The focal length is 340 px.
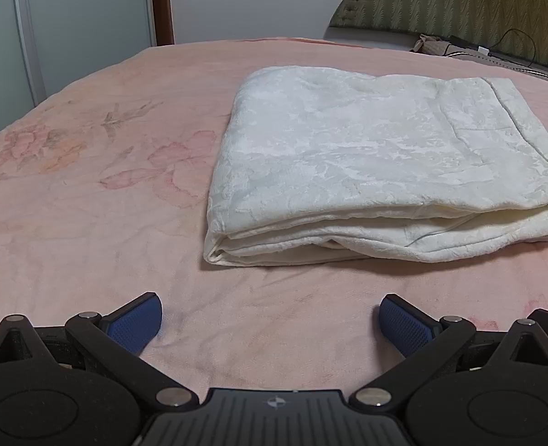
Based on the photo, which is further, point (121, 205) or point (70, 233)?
point (121, 205)

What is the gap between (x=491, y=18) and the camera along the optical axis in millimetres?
1028

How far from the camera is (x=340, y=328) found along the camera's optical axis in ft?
0.478

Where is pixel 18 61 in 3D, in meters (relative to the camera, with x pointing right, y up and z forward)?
(-0.643, 0.400, 0.591)

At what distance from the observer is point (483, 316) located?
14.4 cm

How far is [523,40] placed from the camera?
1034mm

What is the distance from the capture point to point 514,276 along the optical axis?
16.0cm

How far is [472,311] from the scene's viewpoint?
147 mm

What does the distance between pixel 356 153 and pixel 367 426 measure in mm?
181

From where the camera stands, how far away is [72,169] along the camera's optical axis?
0.835ft

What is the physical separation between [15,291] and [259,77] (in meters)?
0.267

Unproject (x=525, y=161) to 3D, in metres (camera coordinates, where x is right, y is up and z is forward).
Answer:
(0.189, 0.046, 0.199)

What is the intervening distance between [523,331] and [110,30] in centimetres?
136.7

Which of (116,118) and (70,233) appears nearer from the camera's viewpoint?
(70,233)

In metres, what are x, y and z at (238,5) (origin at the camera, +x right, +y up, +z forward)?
(-0.157, 0.957, 1.264)

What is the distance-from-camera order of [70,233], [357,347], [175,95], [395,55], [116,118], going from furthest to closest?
[395,55]
[175,95]
[116,118]
[70,233]
[357,347]

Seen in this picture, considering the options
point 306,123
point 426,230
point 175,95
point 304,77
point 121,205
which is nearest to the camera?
point 426,230

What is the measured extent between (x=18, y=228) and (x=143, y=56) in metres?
0.522

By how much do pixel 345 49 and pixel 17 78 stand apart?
786mm

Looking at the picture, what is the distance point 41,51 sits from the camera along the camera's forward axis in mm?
686

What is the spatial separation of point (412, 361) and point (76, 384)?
7.8cm

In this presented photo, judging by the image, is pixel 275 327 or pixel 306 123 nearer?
pixel 275 327

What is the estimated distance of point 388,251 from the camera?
0.160 m
